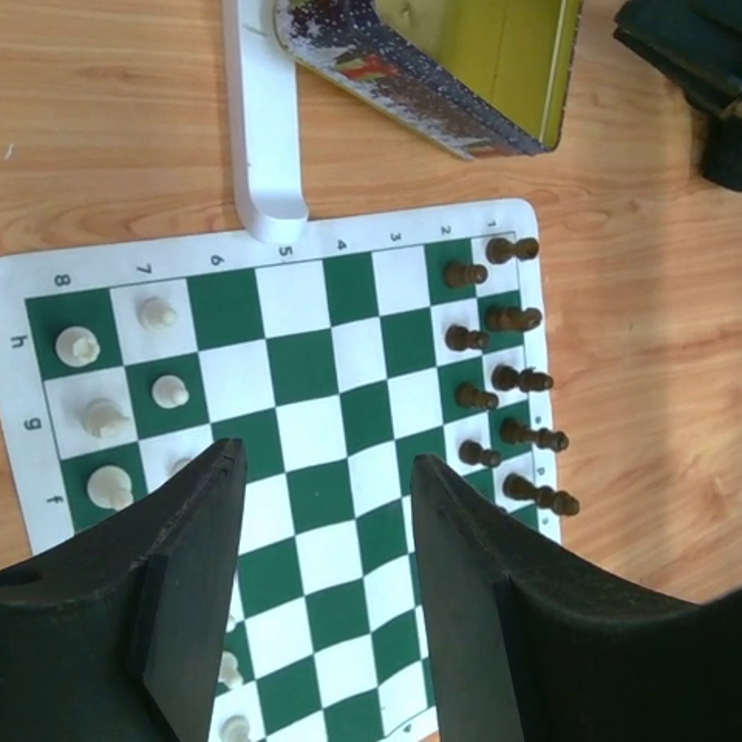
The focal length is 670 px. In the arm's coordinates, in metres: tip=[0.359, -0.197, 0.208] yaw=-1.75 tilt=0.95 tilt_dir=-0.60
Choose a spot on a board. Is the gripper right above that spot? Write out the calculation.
Board: pixel (314, 362)
Spot straight below the gripper: (125, 397)
Gap right in the picture ~ 0.100 m
Gap up in the picture ~ 0.018 m
Picture right, in the arm's axes = (cos(yaw), sin(yaw)) = (cos(-1.75), sin(-1.75)) = (-0.178, -0.984)
Picture up, in the arm's axes = (-sin(yaw), cos(yaw)) = (0.984, -0.178)
Move = gap right * picture right + gap up * picture up = 0.100 * (-0.178, -0.984) + 0.018 * (0.984, -0.178) = (0.000, -0.102) m
Goal = tip + move = (0.359, -0.197) + (0.000, -0.102) = (0.359, -0.299) m
Distance to move = sqrt(0.000**2 + (-0.102)**2) = 0.102 m
Lined up (within 0.02 m)? 0.102 >= 0.02, so no
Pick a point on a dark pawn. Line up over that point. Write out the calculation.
Dark pawn: pixel (473, 455)
Spot straight below the gripper: (125, 397)
Gap right in the picture ~ 0.212 m
Gap up in the picture ~ -0.039 m
Picture right, in the arm's axes = (cos(yaw), sin(yaw)) = (cos(-1.75), sin(-1.75)) = (-0.178, -0.984)
Picture up, in the arm's axes = (-sin(yaw), cos(yaw)) = (0.984, -0.178)
Move = gap right * picture right + gap up * picture up = 0.212 * (-0.178, -0.984) + (-0.039) * (0.984, -0.178) = (-0.076, -0.202) m
Goal = tip + move = (0.359, -0.197) + (-0.076, -0.202) = (0.283, -0.399) m
Distance to move = sqrt((-0.076)**2 + (-0.202)**2) = 0.216 m
Lined up already (within 0.02 m)? 0.216 >= 0.02, so no
